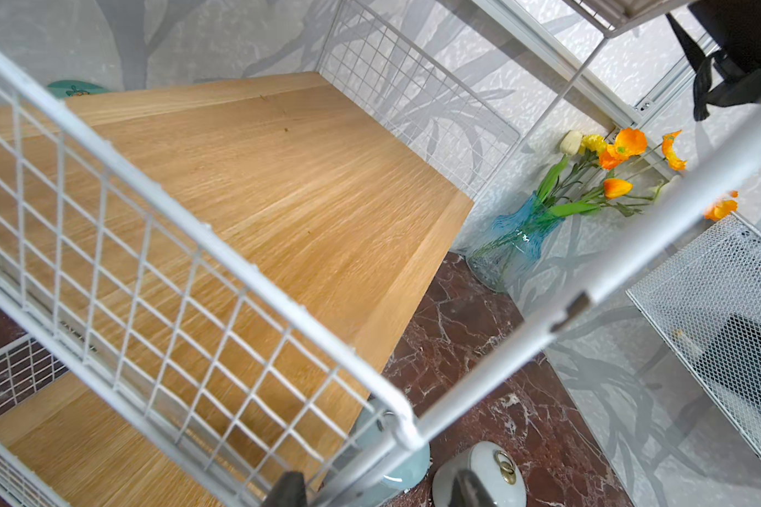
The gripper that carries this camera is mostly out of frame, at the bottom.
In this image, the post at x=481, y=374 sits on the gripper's right.
